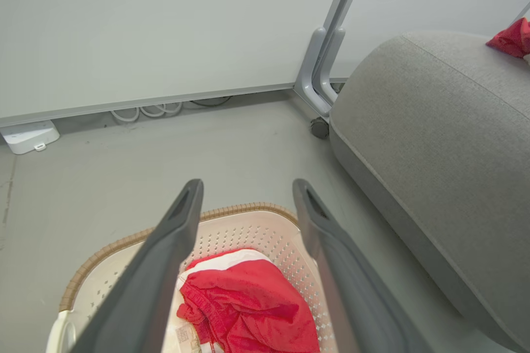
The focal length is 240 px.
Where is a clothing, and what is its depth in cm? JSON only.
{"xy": [245, 308], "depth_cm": 32.7}
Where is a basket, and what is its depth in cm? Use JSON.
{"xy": [255, 226], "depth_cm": 35.7}
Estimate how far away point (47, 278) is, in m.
0.357
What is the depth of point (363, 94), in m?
0.472
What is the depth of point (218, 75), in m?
0.595
